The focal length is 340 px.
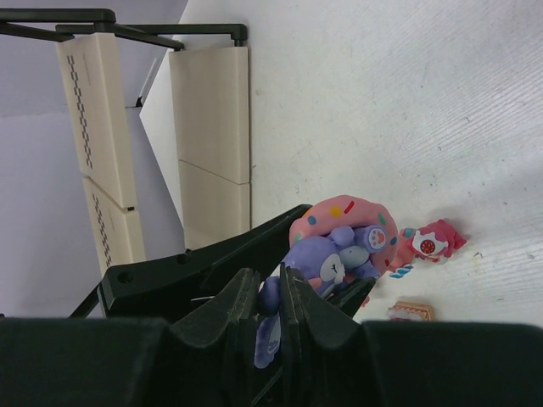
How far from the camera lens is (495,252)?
0.327 metres

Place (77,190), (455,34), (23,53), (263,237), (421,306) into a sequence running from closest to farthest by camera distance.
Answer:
(263,237) → (455,34) → (421,306) → (23,53) → (77,190)

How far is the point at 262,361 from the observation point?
5.88 inches

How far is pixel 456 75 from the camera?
317mm

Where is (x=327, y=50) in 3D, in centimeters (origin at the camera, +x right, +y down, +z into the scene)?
(7.3, -19.4, 42.4)

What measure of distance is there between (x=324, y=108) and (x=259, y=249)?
30.6cm

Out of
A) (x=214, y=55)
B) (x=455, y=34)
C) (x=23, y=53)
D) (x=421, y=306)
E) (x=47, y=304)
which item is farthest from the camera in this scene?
(x=47, y=304)

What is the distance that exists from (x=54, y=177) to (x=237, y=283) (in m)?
0.888

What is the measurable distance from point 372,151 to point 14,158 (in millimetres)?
828

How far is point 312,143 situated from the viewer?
1.573 ft

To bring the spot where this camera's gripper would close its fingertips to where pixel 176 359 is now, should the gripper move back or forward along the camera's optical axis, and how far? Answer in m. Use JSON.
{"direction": "back", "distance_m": 0.102}

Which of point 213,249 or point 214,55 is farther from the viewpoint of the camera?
point 214,55

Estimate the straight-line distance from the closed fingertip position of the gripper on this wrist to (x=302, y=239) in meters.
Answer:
0.032

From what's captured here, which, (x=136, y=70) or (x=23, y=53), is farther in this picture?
(x=136, y=70)

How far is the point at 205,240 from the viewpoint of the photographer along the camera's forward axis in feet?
2.463

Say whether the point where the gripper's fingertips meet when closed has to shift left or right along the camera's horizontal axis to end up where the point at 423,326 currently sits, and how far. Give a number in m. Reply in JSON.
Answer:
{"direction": "right", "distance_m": 0.018}

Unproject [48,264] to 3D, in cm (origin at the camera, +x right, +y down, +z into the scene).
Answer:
(-52.3, 14.6, 78.1)

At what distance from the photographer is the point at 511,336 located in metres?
0.031

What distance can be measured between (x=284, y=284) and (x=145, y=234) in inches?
33.29

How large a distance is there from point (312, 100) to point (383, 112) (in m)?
0.112

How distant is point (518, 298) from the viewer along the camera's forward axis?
32.0 cm

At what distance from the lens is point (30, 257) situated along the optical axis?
0.768 metres

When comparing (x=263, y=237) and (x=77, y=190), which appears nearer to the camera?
(x=263, y=237)

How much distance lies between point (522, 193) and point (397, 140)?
131 millimetres

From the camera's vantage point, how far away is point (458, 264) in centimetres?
35.7

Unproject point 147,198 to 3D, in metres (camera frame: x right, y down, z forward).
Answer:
(-0.341, -0.010, 0.926)

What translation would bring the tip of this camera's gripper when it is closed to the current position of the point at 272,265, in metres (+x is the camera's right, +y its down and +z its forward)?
(0.005, 0.022, 0.066)
